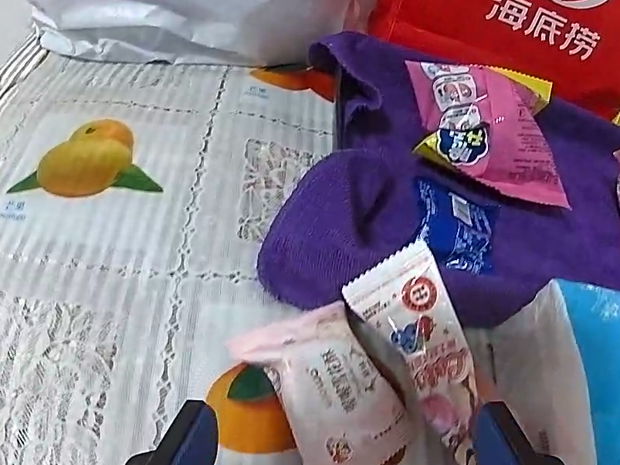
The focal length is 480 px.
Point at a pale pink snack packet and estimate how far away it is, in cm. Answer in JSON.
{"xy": [347, 418], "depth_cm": 17.3}
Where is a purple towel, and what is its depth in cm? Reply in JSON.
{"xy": [351, 212], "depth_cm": 20.0}
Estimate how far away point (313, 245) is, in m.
0.19
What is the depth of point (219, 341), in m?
0.19
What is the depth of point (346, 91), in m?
0.27
